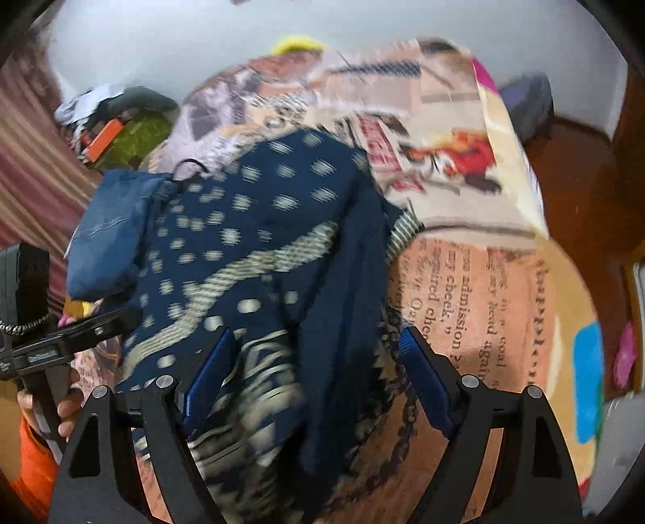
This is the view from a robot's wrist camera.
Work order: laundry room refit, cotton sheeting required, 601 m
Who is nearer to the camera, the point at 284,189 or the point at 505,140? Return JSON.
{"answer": "point at 284,189"}

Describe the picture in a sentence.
A black gripper with blue pads reaches toward a navy patterned garment lying on a bed with a newspaper-print cover, with folded denim beside it.

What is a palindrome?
A palindrome is a word or phrase that reads the same forwards and backwards.

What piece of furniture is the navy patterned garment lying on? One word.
Bed

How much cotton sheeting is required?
601 m

